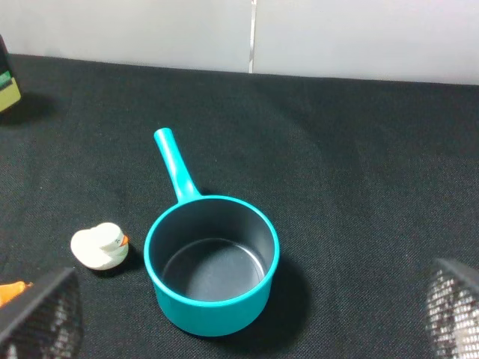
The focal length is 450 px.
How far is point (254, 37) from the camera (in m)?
0.64
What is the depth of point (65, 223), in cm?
46.2
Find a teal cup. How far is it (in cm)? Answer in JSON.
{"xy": [212, 250], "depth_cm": 43.9}
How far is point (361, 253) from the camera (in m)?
0.45
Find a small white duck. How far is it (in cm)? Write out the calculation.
Location: (100, 246)
Endpoints: (75, 256), (128, 238)
Size in the image = √((128 − 75)² + (256 − 238)²) = 56 px
Real size ≈ 5.0 cm
Distance = focal length × real size / size in the image = 450 × 5.0 / 56 = 40.2 cm
